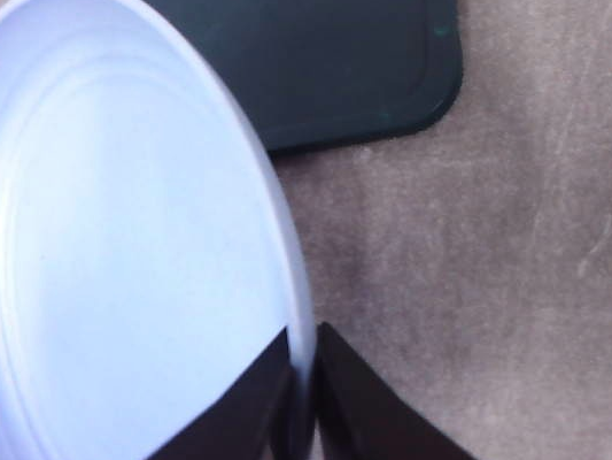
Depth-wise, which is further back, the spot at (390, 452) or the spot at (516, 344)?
The more distant is the spot at (516, 344).
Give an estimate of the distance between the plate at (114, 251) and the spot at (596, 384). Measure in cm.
It comes to 16.7 centimeters.
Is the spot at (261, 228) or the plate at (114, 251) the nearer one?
The spot at (261, 228), I think.
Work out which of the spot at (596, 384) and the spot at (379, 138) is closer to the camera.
The spot at (596, 384), it seems.
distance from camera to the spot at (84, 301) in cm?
19.5 centimeters.
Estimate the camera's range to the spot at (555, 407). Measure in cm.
It's roughly 17.6 centimeters from the lens.
